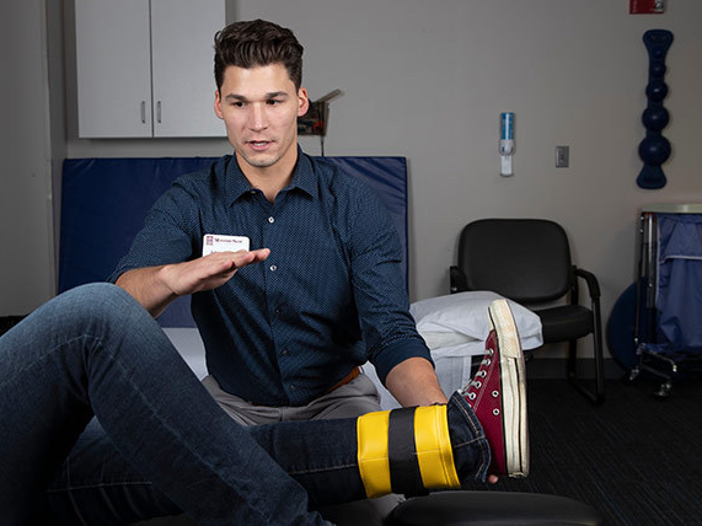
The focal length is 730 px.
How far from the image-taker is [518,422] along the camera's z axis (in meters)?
1.32

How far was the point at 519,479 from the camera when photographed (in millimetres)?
2783

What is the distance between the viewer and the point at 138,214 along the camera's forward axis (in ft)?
12.6

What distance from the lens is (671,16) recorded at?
4.02 meters

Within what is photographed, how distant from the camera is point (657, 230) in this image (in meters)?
3.83

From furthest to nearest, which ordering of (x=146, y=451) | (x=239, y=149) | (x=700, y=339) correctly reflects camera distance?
(x=700, y=339)
(x=239, y=149)
(x=146, y=451)

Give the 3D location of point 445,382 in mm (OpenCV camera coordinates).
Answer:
(402, 512, 3161)

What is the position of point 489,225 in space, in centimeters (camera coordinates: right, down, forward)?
(74, -20, 398)

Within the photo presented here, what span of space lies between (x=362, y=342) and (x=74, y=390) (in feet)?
2.75

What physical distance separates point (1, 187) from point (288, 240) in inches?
105

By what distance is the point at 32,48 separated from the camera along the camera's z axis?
3725 mm

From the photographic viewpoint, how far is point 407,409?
134cm

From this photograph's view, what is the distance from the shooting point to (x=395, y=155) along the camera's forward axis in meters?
4.08

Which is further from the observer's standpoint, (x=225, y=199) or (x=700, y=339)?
(x=700, y=339)

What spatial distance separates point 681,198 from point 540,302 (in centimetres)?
101

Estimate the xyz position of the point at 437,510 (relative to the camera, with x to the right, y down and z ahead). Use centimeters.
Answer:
(14, 42, 125)

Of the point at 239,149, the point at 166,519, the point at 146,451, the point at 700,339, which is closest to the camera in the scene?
the point at 146,451

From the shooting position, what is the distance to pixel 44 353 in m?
1.13

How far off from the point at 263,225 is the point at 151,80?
2.28 metres

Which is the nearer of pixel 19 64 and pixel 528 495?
pixel 528 495

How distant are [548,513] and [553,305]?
3.03m

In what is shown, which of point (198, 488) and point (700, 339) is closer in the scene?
point (198, 488)

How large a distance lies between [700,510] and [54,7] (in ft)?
12.1
